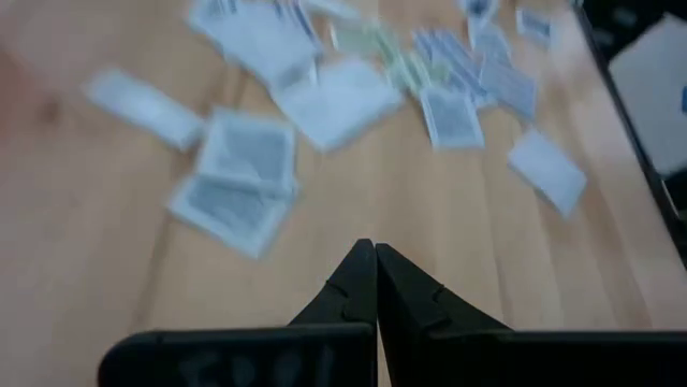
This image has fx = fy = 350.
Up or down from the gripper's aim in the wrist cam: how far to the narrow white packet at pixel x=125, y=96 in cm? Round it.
4 cm up.

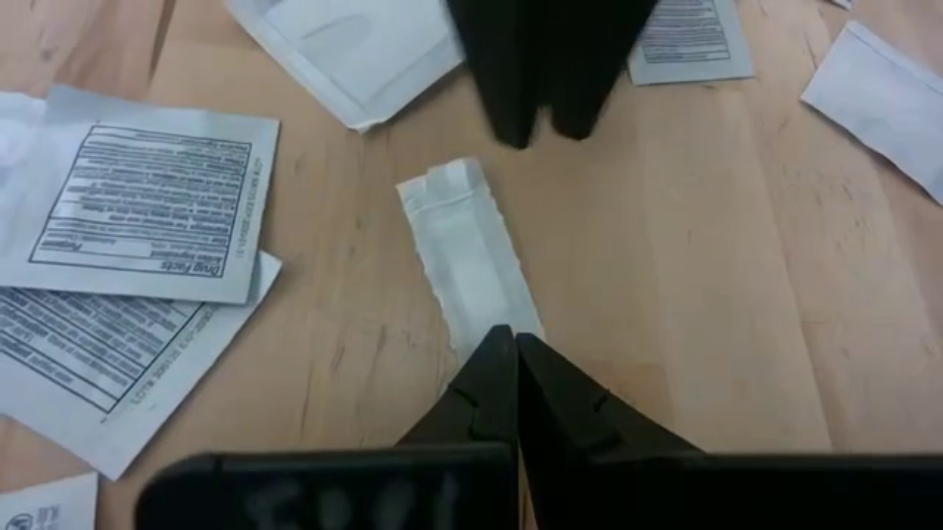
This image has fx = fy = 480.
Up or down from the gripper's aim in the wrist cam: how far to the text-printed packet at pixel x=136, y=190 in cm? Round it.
4 cm up.

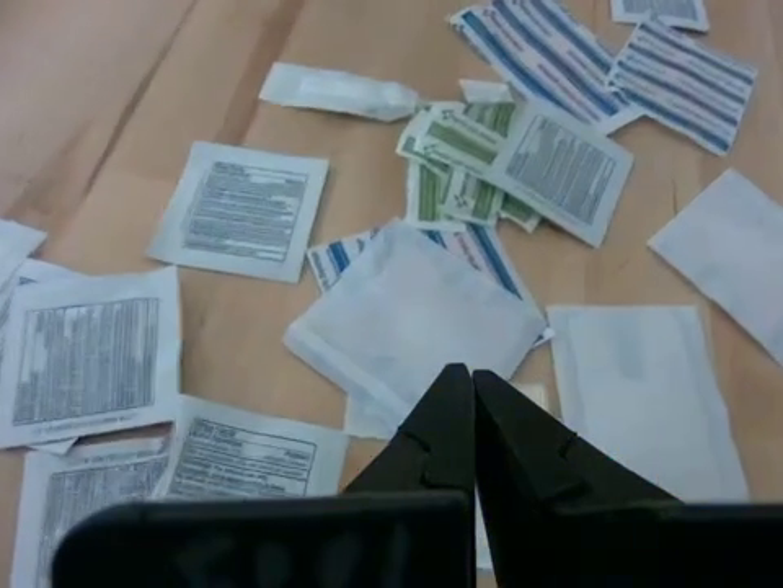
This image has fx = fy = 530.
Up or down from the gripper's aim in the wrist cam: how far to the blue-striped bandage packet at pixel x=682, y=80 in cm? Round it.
7 cm up.

